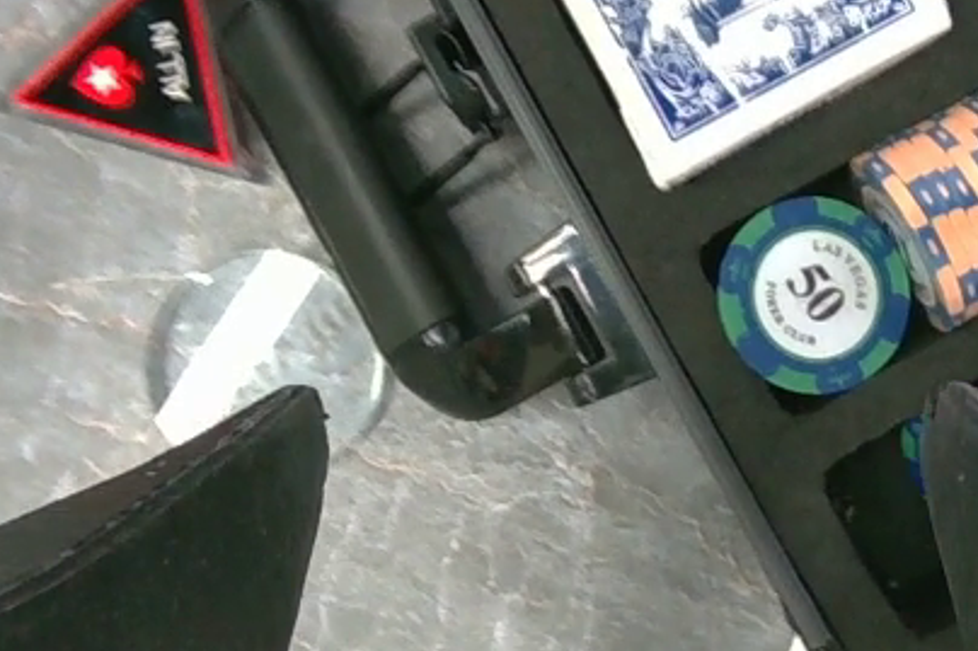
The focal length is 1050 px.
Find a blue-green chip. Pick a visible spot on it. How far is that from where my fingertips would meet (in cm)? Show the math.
Where the fingertips would meet: pixel (622, 404), depth ≈ 15.0 cm
Blue-green chip: pixel (814, 277), depth ≈ 21.2 cm
Forward = object depth - fingertip depth = 21.2 - 15.0 = 6.2 cm
Right of the fingertips ≈ 3.8 cm
Down from the fingertips ≈ -1.9 cm
Distance = sqrt(forward^2 + right^2 + down^2) = sqrt(6.2^2 + 3.8^2 + (-1.9)^2) = 7.5 cm
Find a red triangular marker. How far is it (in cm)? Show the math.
Location: (129, 88)
Opposite edges: (32, 115), (213, 63)
Apparent size = sqrt((213 - 32)^2 + (115 - 63)^2) = 188 px
Real size ≈ 4.8 cm
Distance from the camera = focal length * real size / apparent size = 1050 * 4.8 / 188 = 26.8 cm
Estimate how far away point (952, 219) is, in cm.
19.4
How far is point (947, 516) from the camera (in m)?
0.139
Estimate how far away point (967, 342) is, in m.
0.210
